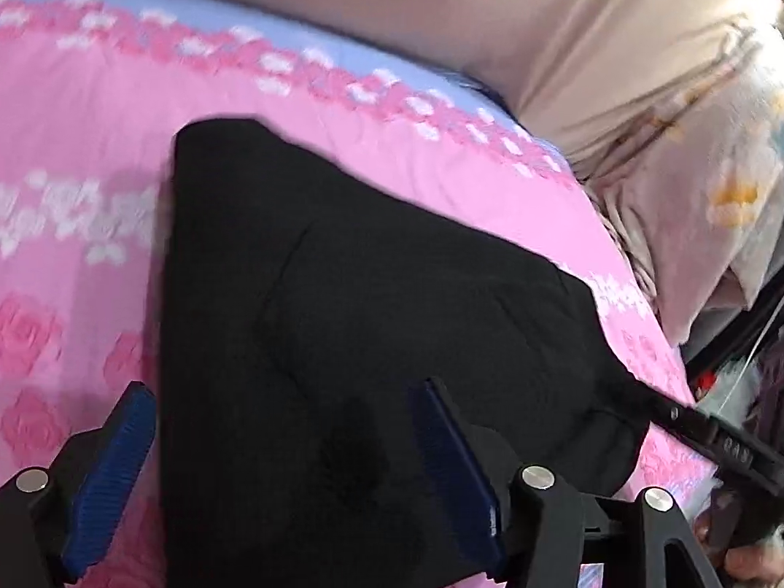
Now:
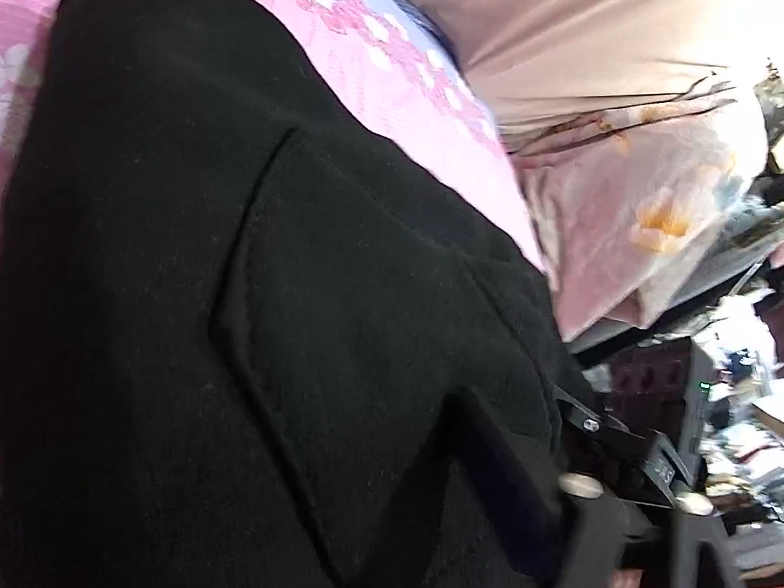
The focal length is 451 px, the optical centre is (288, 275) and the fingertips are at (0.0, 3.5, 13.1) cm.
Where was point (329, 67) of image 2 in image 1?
[378, 154]
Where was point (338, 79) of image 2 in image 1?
[388, 162]
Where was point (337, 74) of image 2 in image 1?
[386, 158]
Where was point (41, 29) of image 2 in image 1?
[162, 177]
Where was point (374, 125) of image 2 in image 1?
[425, 191]
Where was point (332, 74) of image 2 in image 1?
[380, 160]
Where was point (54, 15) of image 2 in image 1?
[169, 167]
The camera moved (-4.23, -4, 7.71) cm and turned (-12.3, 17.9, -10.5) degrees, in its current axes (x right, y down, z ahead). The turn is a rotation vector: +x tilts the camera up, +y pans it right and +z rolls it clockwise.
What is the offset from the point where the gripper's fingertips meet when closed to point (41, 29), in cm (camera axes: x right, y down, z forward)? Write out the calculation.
In image 1: (162, 177)
Lens distortion: too large to triangulate
Estimated depth ≈ 13.8 cm
Right of the camera ≈ -9.7 cm
Down from the camera ≈ -9.7 cm
Offset = (right, down, depth) - fingertips = (-9.7, -9.7, 13.8) - (0.0, 3.5, 13.1) = (-9.7, -13.2, 0.7) cm
Between the fingers? no
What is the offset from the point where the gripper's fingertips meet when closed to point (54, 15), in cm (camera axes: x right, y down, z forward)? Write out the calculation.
In image 1: (169, 167)
Lens distortion: too large to triangulate
Estimated depth ≈ 14.4 cm
Right of the camera ≈ -9.6 cm
Down from the camera ≈ -10.7 cm
Offset = (right, down, depth) - fingertips = (-9.6, -10.7, 14.4) - (0.0, 3.5, 13.1) = (-9.6, -14.2, 1.3) cm
Between the fingers? no
